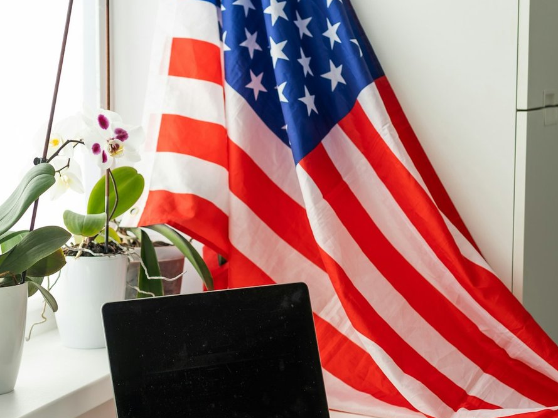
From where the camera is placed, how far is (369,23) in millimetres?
1516

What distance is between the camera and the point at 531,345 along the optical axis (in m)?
1.37

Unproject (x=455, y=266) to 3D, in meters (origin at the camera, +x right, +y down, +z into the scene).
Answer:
(0.27, 0.09, 1.41)

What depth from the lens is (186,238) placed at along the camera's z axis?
1497mm

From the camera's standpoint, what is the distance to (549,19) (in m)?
1.56

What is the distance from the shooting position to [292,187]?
1512 millimetres

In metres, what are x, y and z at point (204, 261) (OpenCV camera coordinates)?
(-0.13, 0.09, 1.54)

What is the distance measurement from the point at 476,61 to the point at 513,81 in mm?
68

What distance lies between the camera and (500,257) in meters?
1.47

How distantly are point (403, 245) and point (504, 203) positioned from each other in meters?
0.18

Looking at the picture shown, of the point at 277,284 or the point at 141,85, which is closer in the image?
the point at 277,284

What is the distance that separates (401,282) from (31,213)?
609mm

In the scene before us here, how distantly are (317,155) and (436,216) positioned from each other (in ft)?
0.69

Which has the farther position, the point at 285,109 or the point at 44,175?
the point at 285,109

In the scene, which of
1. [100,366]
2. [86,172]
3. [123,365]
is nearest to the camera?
[123,365]

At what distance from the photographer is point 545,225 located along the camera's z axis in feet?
5.35

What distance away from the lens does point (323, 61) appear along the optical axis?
148 cm

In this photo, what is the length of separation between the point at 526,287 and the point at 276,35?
0.57 m

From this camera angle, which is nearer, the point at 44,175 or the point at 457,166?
the point at 44,175

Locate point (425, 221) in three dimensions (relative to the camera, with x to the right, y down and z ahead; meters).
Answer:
(0.23, 0.02, 1.41)

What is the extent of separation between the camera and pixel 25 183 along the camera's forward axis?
3.72 feet

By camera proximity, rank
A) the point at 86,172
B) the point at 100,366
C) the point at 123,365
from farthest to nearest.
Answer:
the point at 86,172
the point at 100,366
the point at 123,365

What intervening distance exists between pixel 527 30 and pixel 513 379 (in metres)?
0.54
